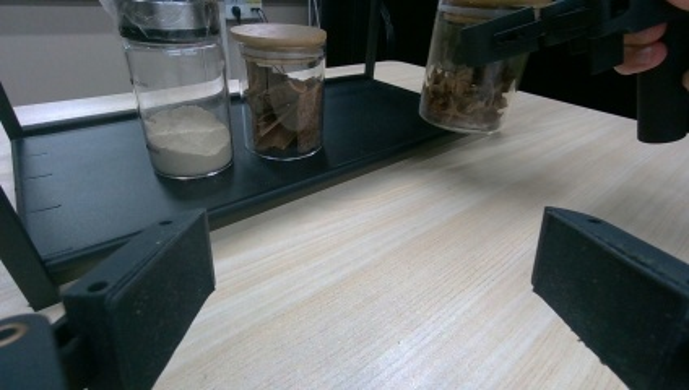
depth to point (226, 348) (centimetres) = 14.4
camera-nearest of point (80, 174) and point (299, 304) = point (299, 304)
further back: point (265, 358) or point (73, 134) = point (73, 134)
